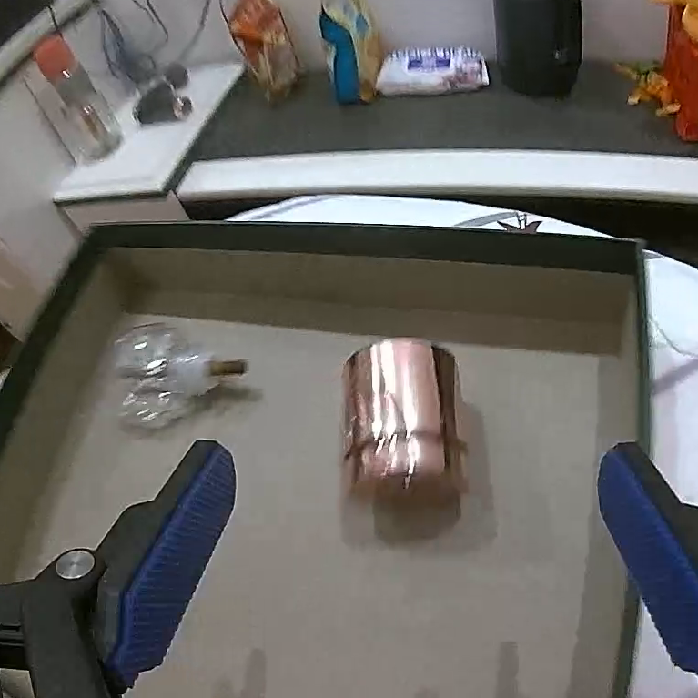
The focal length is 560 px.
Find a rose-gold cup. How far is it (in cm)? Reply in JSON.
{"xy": [401, 385], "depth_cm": 19.5}
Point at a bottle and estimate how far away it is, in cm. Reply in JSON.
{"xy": [97, 130], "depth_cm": 92.6}
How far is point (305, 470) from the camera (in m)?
0.232
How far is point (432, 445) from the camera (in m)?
0.187
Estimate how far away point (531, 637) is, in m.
0.177
